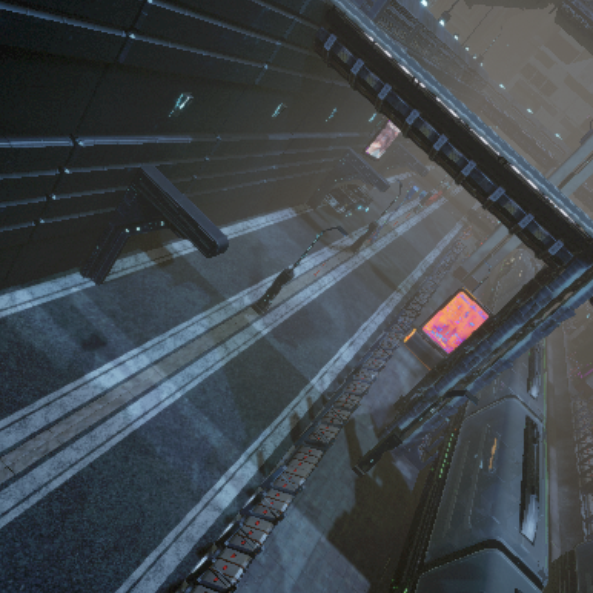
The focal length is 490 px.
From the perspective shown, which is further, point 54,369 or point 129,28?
point 54,369

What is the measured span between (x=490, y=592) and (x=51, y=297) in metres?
16.0

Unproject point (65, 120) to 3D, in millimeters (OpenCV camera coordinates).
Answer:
(-5489, -4325, 12656)

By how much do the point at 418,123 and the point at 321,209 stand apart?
59.9 feet

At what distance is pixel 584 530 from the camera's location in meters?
25.3

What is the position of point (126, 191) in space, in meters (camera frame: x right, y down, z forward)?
(-5.27, -3.43, 16.52)

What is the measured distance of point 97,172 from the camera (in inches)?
583

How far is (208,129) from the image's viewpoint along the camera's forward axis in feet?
57.7

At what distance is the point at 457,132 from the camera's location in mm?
15674

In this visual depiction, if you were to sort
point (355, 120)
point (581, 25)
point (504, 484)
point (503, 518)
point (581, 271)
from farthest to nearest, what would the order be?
1. point (581, 25)
2. point (355, 120)
3. point (504, 484)
4. point (503, 518)
5. point (581, 271)

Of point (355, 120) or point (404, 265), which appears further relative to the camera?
point (404, 265)

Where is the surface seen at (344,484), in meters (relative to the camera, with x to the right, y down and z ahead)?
(1.92, 6.86, 18.59)

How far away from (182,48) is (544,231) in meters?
12.5

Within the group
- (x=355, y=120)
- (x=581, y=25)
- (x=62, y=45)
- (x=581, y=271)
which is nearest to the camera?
(x=62, y=45)

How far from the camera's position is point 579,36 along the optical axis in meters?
33.6

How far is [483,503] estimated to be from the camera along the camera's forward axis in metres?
16.1

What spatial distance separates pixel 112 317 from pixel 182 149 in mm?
6192

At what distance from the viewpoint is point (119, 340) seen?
1760cm

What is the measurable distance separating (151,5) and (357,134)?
2099 centimetres

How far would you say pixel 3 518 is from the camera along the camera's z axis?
12.6 m

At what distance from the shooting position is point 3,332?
51.4 feet

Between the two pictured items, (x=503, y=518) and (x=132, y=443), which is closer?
(x=132, y=443)

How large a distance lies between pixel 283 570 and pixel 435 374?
1036cm
